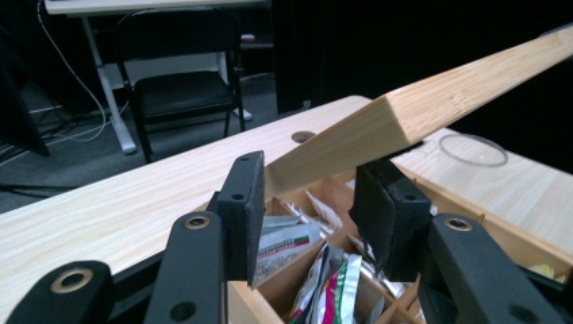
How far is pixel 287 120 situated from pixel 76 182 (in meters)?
1.313

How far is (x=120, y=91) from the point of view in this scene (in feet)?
6.206

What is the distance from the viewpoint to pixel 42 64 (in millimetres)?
1673

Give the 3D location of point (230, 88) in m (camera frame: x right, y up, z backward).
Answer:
(-0.250, 0.329, -1.309)

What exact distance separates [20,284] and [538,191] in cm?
64.0

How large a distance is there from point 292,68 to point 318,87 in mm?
177

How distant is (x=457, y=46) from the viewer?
942 mm

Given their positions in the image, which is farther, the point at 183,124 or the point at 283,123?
the point at 183,124

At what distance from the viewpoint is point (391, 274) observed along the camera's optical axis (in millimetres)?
80

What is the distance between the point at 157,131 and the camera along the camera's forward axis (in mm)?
1757

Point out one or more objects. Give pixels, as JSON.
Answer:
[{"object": "clear ring", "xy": [473, 147]}]

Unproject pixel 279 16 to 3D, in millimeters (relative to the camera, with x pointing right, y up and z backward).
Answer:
(-37, 713, -1436)

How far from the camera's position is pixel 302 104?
1776 mm

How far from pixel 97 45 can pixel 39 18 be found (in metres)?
0.316

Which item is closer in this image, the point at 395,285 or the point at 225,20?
the point at 395,285

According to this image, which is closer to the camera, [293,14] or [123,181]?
[123,181]

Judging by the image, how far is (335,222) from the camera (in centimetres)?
29.4

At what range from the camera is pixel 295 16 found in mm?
1470
